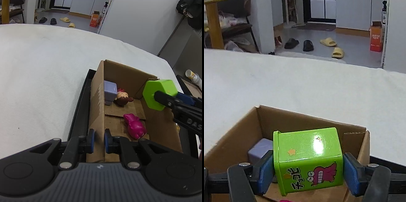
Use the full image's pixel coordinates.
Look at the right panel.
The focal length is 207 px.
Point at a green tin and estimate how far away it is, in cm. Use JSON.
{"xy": [308, 161], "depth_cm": 11.7}
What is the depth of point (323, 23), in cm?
310.2
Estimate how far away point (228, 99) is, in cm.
47.8
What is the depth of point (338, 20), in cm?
257.3
